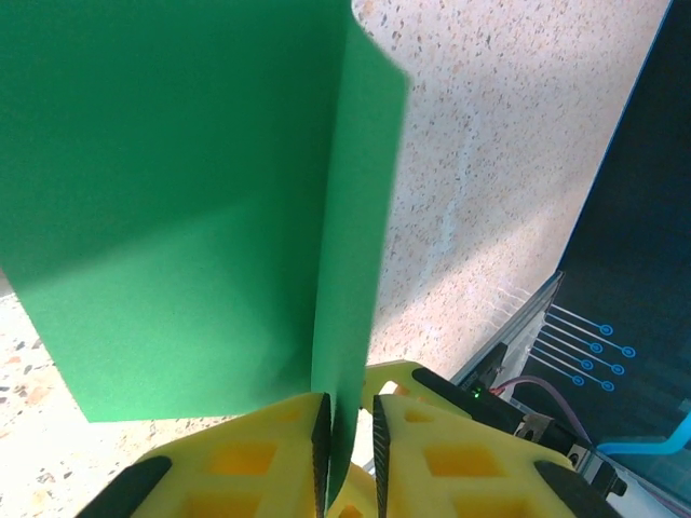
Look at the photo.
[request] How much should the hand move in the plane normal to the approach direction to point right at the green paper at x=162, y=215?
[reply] The sideways and vertical offset from the gripper's axis to the green paper at x=162, y=215 is 1.9 inches to the left and 1.4 inches up.
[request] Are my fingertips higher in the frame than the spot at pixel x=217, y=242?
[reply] No.
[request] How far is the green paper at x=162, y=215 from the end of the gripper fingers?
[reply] The fingertips are 2.6 inches from the green paper at x=162, y=215.
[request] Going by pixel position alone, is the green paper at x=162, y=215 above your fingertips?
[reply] Yes.
